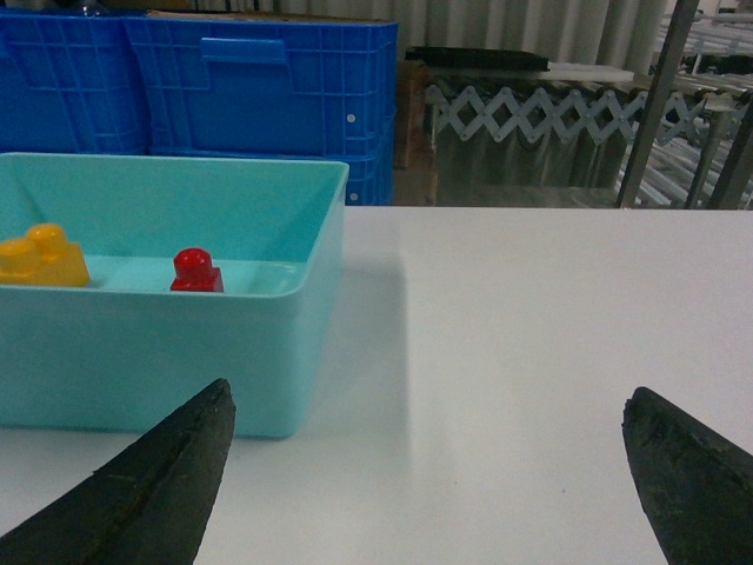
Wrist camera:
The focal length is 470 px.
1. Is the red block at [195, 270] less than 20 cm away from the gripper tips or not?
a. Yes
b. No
b
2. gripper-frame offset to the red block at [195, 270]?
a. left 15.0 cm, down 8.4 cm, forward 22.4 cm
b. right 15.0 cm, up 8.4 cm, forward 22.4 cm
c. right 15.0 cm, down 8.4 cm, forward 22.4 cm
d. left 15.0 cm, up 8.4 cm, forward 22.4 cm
a
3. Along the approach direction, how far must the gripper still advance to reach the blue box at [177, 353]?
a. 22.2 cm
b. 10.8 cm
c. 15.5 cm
b
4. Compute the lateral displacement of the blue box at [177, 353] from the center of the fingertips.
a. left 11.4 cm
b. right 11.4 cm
a
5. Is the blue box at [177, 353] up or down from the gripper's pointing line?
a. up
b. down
b
